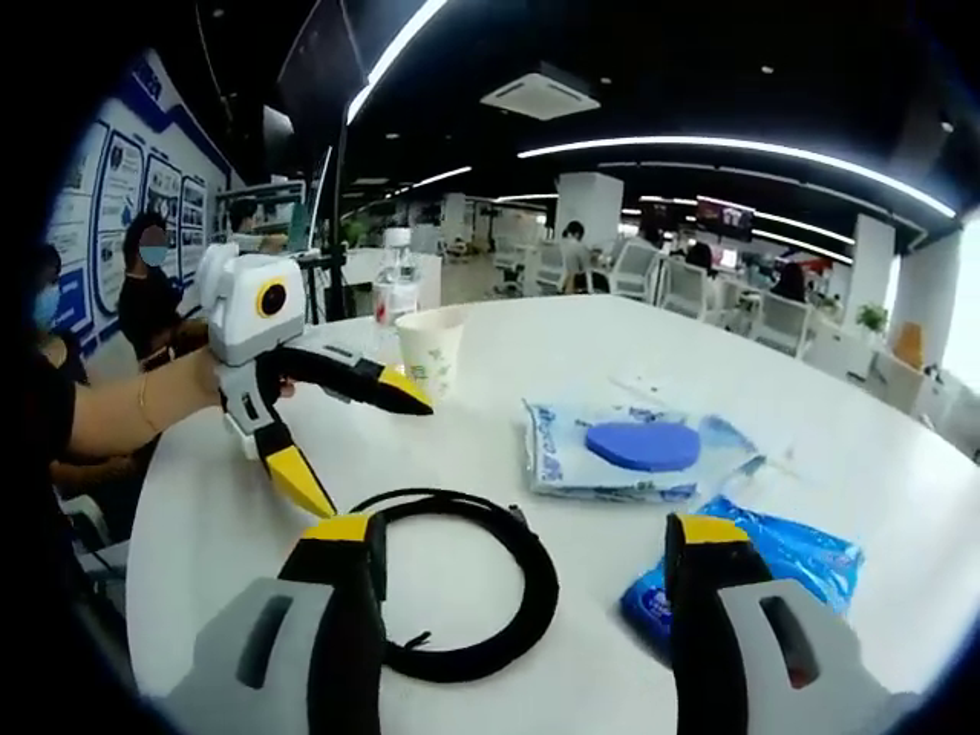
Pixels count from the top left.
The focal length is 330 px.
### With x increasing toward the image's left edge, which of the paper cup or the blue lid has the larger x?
the paper cup

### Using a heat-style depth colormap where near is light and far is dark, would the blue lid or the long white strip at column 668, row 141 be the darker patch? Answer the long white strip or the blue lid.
the long white strip

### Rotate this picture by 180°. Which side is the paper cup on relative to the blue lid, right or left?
right

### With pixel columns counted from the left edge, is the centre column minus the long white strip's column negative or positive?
negative

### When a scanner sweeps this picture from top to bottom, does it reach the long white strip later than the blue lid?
no

